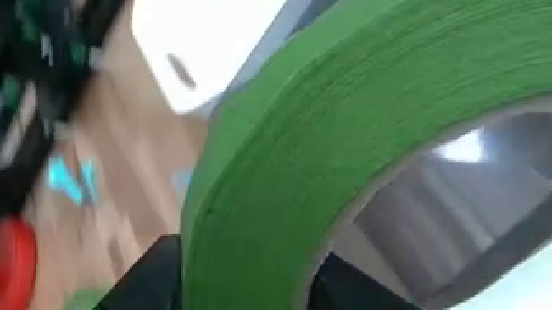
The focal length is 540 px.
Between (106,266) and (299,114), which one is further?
(106,266)

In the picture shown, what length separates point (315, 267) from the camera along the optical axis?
86 mm

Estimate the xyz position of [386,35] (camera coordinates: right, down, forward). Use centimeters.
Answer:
(1.5, -1.6, 7.7)

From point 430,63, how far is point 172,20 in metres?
0.324

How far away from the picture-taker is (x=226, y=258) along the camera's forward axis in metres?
0.083

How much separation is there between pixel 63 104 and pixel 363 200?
0.612 metres

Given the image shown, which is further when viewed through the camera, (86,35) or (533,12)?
(86,35)

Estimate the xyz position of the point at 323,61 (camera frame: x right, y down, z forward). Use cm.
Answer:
(0.6, -1.3, 7.7)

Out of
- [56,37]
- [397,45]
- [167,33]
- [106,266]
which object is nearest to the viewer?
[397,45]

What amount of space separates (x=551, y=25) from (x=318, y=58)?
0.032m

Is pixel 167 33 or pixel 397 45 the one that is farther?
pixel 167 33

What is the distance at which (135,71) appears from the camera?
54.0cm

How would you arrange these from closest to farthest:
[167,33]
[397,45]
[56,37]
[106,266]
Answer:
[397,45], [167,33], [106,266], [56,37]

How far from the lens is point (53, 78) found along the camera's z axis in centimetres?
60.7

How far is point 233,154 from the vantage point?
79 mm

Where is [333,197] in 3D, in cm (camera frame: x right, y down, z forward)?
(0.8, 0.6, 8.3)

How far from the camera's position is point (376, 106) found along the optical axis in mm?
80

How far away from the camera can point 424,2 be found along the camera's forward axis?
0.250 feet

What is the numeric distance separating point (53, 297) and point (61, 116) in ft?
0.722

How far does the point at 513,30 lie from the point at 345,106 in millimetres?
25

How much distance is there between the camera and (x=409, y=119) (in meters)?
0.081

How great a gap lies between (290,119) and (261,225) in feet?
0.055

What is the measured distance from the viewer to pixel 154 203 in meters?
0.458
